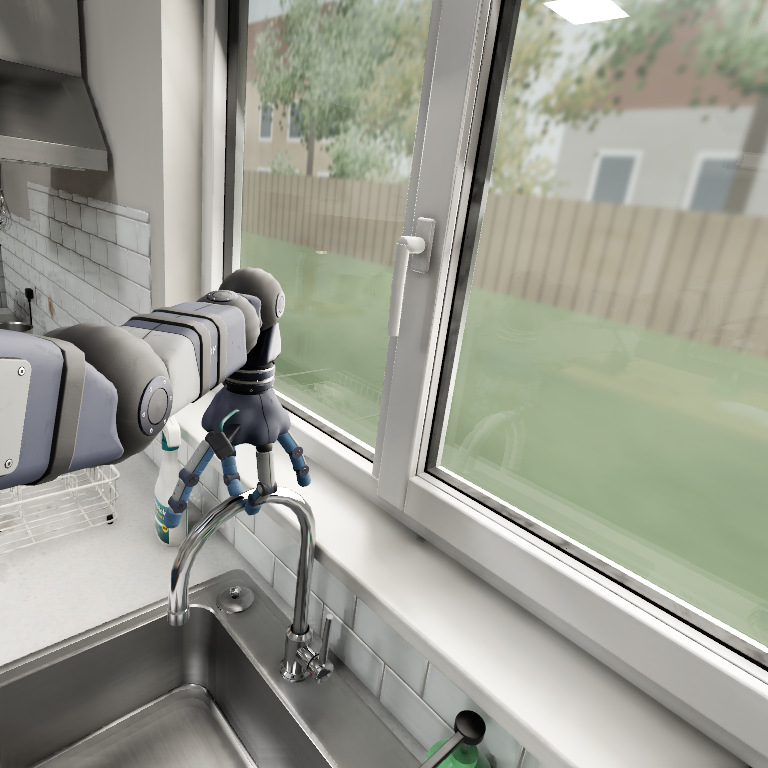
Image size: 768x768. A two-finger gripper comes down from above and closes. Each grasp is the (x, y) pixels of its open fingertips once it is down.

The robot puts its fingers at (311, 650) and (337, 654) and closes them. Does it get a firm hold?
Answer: No

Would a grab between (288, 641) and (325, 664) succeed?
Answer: No

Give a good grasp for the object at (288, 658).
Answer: [[304, 605], [333, 638]]

